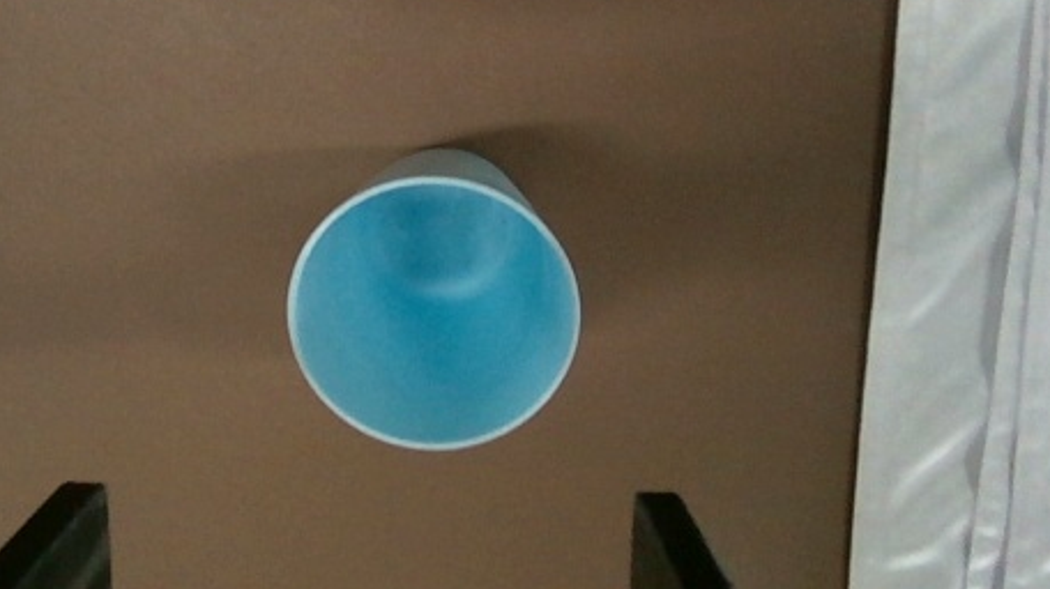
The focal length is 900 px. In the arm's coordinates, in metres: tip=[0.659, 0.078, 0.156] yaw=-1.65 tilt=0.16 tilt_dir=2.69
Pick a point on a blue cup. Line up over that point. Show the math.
Blue cup: pixel (434, 295)
Where the gripper would land: (424, 266)
Gap right in the picture ≈ 0.004 m
Gap up in the picture ≈ -0.010 m
Picture right, in the arm's axes = (cos(yaw), sin(yaw)) = (cos(-1.65), sin(-1.65)) = (-0.079, -0.997)
Picture up, in the arm's axes = (-sin(yaw), cos(yaw)) = (0.997, -0.079)
Move = gap right × picture right + gap up × picture up = 0.004 × (-0.079, -0.997) + (-0.010) × (0.997, -0.079) = (-0.010, -0.003) m
New position = tip + move = (0.659, 0.078) + (-0.010, -0.003) = (0.649, 0.075) m
Distance to move = √((-0.010)² + (-0.003)²) = 0.010 m
Lined up before the move (within 0.02 m)? 0.010 < 0.02, so yes
